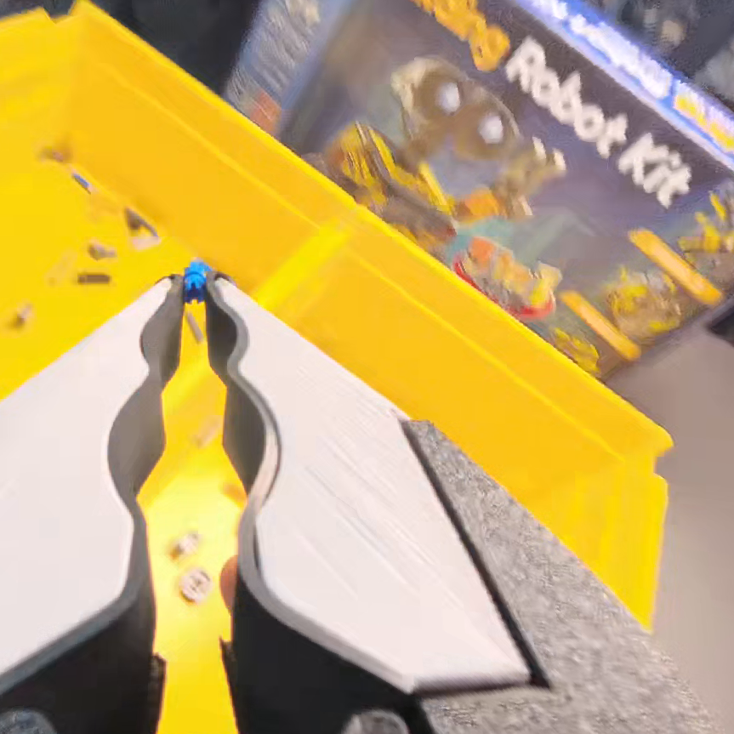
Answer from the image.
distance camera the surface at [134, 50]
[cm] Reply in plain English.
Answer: The z-distance from the camera to the surface at [134, 50] is 39.0 cm.
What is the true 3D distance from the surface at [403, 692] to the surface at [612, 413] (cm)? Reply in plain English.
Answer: The 3D distance between the surface at [403, 692] and the surface at [612, 413] comes to 37.3 cm.
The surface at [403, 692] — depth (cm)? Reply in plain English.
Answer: The camera is separated from the surface at [403, 692] by 6.6 cm.
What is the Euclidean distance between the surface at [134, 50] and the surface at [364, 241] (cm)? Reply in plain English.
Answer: Between the surface at [134, 50] and the surface at [364, 241], the distance is 18.1 cm.
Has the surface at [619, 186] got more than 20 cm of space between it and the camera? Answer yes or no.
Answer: yes
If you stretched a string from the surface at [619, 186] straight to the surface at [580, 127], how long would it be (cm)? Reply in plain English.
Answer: The vector from the surface at [619, 186] to the surface at [580, 127] has a length of 3.5 cm.
